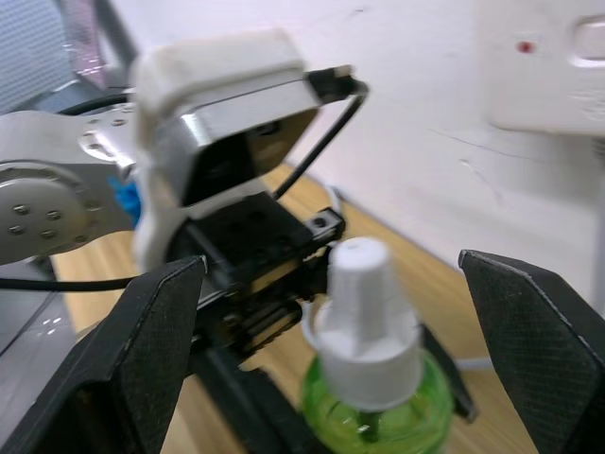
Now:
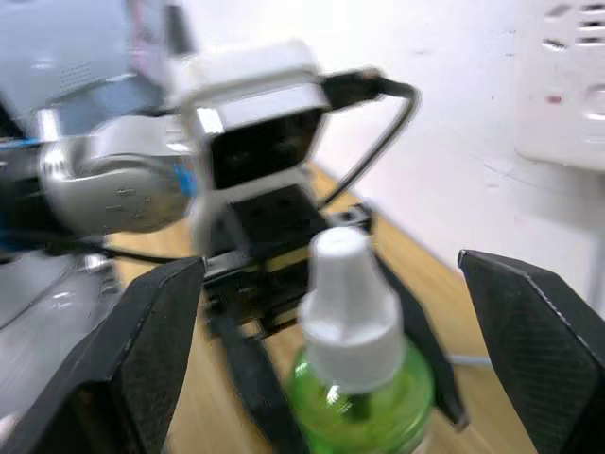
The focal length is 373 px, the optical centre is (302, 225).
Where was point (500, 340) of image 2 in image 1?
on the gripper
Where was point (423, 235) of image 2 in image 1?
[399, 223]
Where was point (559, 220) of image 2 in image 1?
[549, 195]
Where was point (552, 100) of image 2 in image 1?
[524, 49]
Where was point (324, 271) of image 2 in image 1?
moved
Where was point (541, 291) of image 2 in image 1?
on the gripper
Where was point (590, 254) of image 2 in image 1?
[591, 232]
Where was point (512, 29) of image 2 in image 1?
out of view
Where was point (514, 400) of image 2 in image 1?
on the gripper
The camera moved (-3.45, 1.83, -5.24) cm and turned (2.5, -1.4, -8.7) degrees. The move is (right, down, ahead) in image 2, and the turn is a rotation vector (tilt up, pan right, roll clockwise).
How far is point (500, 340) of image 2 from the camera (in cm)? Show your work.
In image 1: it moves with the camera, so can't triangulate
Depth by eye ≈ 8.3 cm
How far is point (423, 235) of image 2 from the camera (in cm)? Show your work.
In image 1: (399, 223)
Lens distortion: small
Without the rotation = (399, 223) rotated by (-2.5, 1.4, 8.7) degrees = (407, 255)
Disparity in y = 255 - 235 = 20 px
Pixels from centre = 255 - 225 = 30 px
Depth = (focal length · move down - pixels from centre · move ahead) / disparity = (373 · 1.83 - 30 · (-5.24)) / 20 = (682.59 - (-157.2)) / 20 = 839.79 / 20 = 42.0 cm
